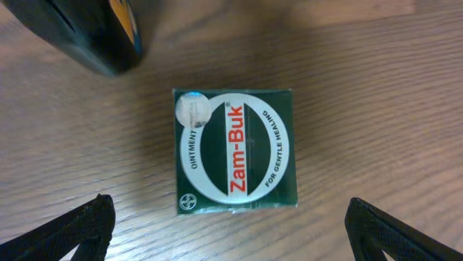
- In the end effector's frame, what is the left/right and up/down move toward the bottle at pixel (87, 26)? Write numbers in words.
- left by five centimetres, then up by seven centimetres
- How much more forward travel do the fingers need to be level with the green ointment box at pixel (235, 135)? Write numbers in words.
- three centimetres
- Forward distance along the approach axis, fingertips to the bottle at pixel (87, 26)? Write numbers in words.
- two centimetres
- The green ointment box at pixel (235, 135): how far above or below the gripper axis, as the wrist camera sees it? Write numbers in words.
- up by two centimetres
